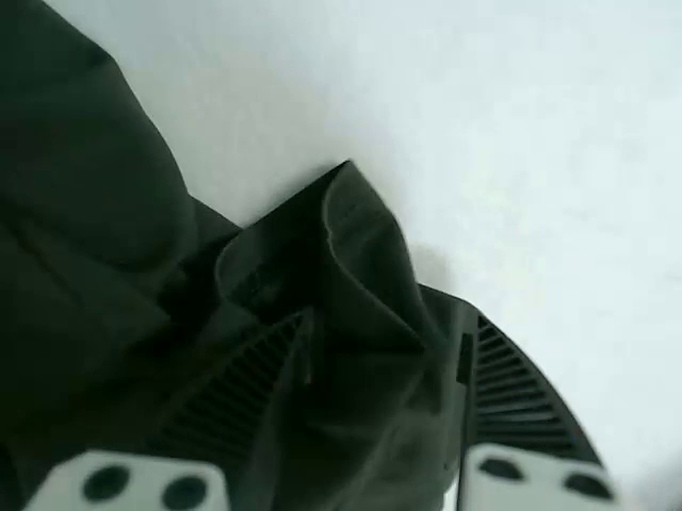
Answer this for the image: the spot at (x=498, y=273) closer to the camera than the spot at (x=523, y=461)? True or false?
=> false
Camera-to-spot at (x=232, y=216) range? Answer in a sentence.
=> It's roughly 15.5 cm from the lens.
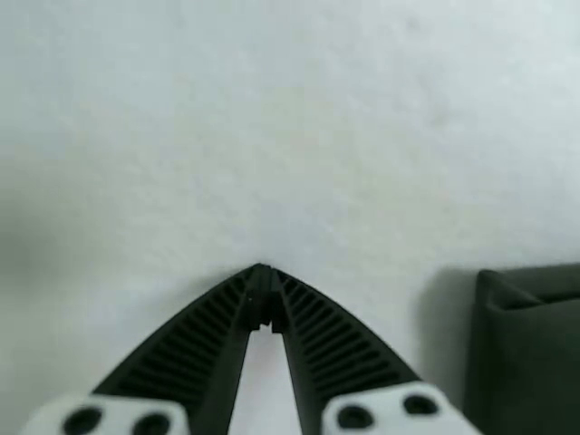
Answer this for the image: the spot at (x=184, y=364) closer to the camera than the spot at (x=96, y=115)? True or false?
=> true
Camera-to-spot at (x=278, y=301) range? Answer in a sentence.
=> It's roughly 11.4 cm from the lens.
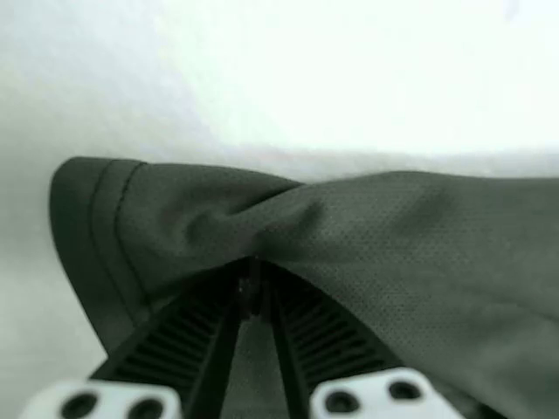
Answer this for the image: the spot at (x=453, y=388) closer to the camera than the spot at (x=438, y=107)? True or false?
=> false
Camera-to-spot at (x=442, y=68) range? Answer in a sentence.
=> It's roughly 11.5 cm from the lens.
